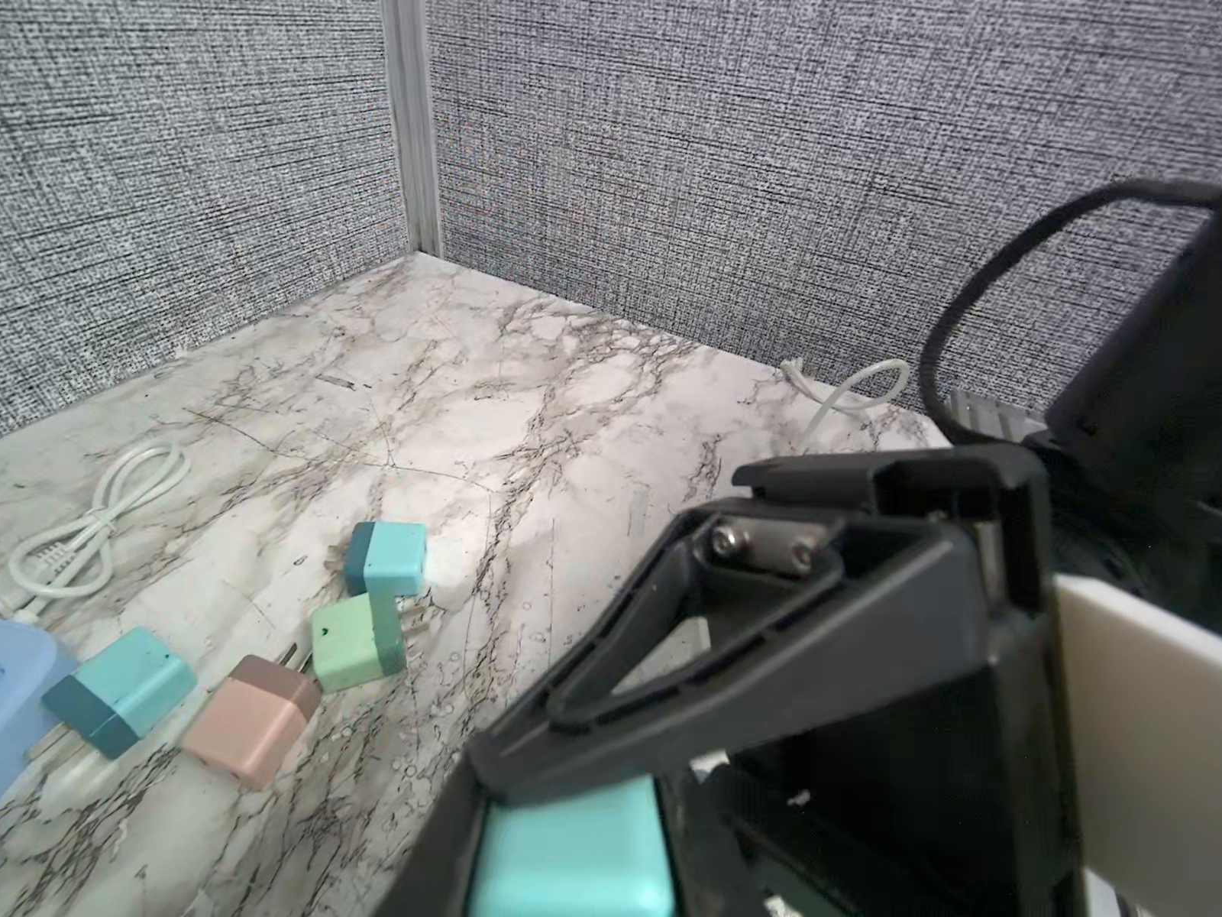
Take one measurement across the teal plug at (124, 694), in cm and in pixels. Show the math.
Physical size: about 4.4 cm
Opposite edges: (91, 659), (153, 725)
Size in pixels = sqrt((153 - 91)^2 + (725 - 659)^2) = 91 px
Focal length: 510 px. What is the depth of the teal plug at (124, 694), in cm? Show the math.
Distance = focal length * physical size / size in pixels = 510 * 4.4 / 91 = 24.7 cm
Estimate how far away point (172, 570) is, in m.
0.33
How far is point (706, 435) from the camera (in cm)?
47.8
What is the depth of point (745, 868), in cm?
6.4
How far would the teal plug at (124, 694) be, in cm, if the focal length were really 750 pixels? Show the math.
Distance = focal length * physical size / size in pixels = 750 * 4.4 / 91 = 36.3 cm
